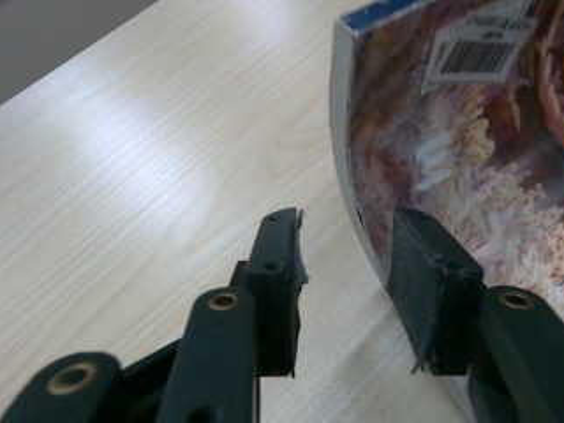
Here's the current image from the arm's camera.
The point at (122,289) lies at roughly 19 centimetres from the camera.
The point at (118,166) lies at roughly 26 centimetres from the camera.
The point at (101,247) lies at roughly 22 centimetres from the camera.
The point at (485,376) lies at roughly 7 centimetres from the camera.
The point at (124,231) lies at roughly 22 centimetres from the camera.
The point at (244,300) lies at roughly 7 centimetres from the camera.
